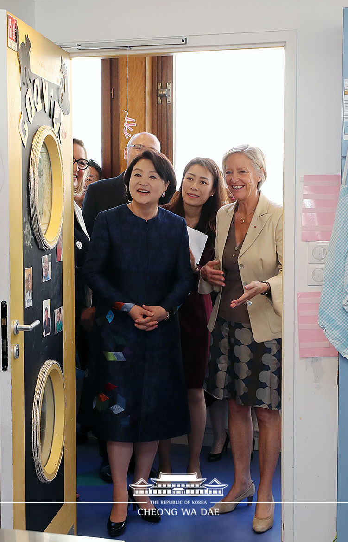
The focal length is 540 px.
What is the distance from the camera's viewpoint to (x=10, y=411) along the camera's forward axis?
1.76 m

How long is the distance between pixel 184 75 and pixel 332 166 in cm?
72

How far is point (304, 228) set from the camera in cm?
219

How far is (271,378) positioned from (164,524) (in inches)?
31.8

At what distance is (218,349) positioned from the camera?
2.37 metres

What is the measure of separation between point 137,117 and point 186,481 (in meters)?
1.62

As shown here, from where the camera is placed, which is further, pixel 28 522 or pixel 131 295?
pixel 131 295

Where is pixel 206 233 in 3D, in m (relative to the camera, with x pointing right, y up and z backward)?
(0.14, 0.16, -2.35)

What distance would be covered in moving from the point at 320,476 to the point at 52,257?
4.62 ft

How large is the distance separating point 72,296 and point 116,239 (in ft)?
1.02

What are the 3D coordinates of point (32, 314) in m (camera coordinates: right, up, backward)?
(-0.50, -0.15, -1.93)

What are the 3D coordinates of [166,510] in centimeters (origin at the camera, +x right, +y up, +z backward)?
(-3, -107, -242)

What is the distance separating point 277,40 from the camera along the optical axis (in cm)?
214

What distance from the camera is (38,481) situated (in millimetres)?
1998

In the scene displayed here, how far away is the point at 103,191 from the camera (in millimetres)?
2380

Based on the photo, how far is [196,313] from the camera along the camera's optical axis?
2385 mm

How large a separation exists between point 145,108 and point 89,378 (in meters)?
1.21

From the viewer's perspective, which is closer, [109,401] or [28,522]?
[28,522]

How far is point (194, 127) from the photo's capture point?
227 cm

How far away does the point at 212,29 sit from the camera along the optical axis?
2.17m

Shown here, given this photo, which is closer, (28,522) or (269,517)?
(28,522)
